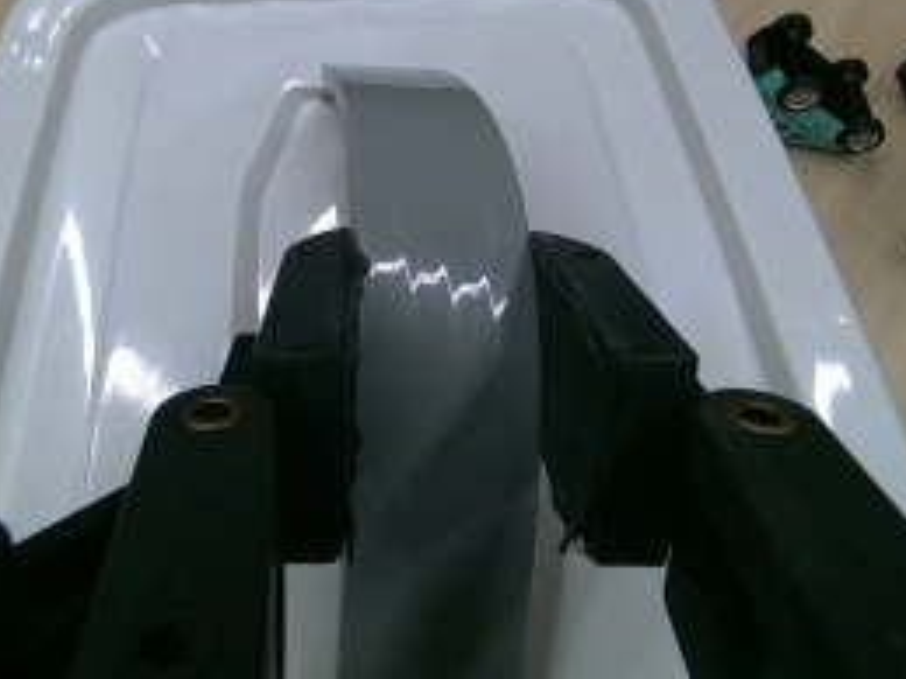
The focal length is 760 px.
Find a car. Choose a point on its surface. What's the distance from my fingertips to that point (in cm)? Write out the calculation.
Where the fingertips would meet: at (442, 309), depth ≈ 11.4 cm
Car: at (806, 85), depth ≈ 29.2 cm
Ahead = object depth - fingertip depth = 29.2 - 11.4 = 17.8 cm
Right of the fingertips ≈ 15.6 cm
Down from the fingertips ≈ -7.5 cm
Total distance = sqrt(ahead^2 + right^2 + down^2) = sqrt(17.8^2 + 15.6^2 + (-7.5)^2) = 24.8 cm
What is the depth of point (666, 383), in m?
0.078
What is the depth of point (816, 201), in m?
0.312
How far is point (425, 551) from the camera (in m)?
0.093
